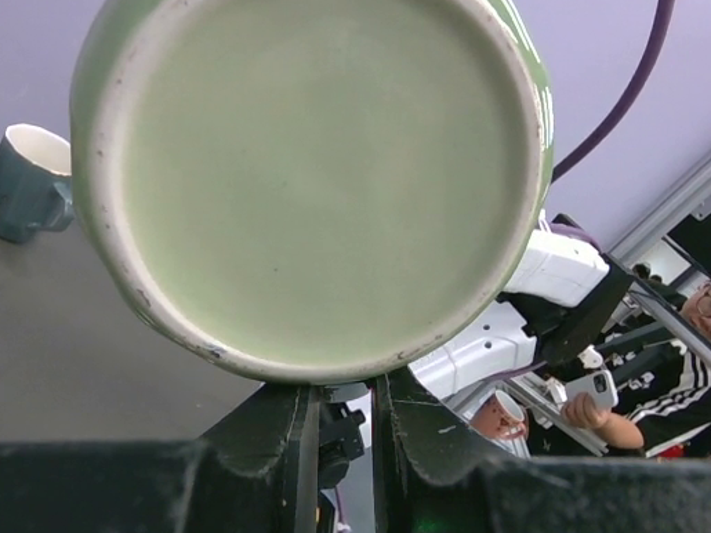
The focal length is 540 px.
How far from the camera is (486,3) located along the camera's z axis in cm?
7.8

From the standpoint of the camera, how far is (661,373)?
1411 mm

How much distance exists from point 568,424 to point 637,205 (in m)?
0.744

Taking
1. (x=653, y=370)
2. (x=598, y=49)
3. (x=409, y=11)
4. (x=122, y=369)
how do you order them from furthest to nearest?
1. (x=653, y=370)
2. (x=598, y=49)
3. (x=122, y=369)
4. (x=409, y=11)

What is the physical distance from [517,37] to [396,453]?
0.208 feet

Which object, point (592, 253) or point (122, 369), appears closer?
point (592, 253)

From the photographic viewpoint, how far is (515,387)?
1.194m

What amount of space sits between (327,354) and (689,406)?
1581mm

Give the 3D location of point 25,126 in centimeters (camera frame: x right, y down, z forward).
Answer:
(-35.8, -15.2, 57.5)

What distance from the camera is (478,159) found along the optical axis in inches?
3.42

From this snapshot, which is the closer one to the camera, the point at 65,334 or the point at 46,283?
the point at 65,334

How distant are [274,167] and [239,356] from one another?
0.034 m

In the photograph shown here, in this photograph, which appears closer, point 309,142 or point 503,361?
point 309,142

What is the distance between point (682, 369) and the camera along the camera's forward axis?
4.571ft

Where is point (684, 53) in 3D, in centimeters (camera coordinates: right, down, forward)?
(41.0, -26.6, 68.3)

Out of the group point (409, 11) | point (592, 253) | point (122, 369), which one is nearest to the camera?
point (409, 11)

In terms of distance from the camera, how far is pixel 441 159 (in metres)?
0.086

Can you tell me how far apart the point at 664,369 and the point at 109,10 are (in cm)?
161.0

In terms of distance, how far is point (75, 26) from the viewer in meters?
0.678

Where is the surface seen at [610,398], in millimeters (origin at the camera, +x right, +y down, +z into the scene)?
(615, 318, 1297)

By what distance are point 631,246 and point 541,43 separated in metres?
0.308

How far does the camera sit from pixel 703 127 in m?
0.717

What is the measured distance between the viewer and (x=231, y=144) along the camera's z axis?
0.080 meters
